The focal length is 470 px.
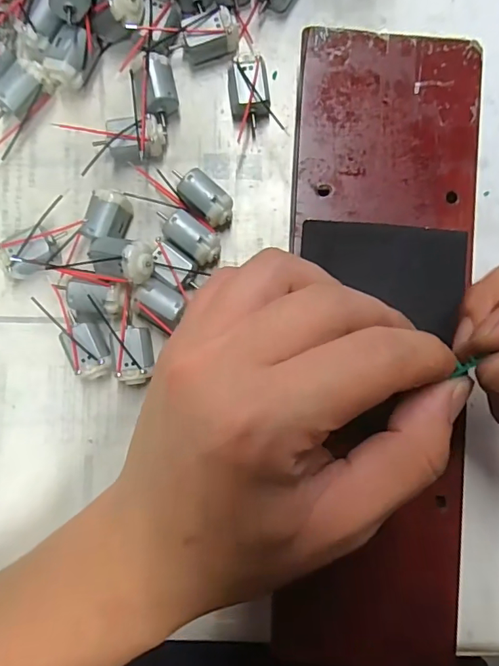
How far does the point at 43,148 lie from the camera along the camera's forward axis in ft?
0.810

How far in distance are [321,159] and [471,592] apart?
0.229m

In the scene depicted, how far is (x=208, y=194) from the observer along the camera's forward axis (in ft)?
0.749

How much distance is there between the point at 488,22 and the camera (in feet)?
0.813

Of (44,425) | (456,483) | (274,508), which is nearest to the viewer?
(274,508)

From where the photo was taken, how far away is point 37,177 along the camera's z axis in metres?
0.247

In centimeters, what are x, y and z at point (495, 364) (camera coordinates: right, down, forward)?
(7.4, 0.9, 14.2)

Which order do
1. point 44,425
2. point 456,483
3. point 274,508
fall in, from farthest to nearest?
point 44,425
point 456,483
point 274,508

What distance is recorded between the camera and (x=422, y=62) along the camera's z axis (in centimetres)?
22.2

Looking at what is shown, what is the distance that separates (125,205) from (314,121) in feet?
0.328

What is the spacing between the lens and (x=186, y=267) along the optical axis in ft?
0.757

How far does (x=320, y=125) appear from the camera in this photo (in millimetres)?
221

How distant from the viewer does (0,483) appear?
0.782ft

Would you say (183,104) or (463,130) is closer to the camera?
(463,130)

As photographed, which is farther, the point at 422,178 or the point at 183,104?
the point at 183,104

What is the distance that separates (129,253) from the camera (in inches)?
8.33

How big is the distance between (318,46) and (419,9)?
0.241ft

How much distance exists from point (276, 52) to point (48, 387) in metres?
0.212

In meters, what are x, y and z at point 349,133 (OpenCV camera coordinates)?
(0.047, -0.094, 0.222)

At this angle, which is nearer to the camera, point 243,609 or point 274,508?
point 274,508

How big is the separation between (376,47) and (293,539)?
0.712 ft

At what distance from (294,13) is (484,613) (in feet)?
1.065

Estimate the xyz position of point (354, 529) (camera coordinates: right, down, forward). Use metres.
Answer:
(0.032, 0.059, 0.143)
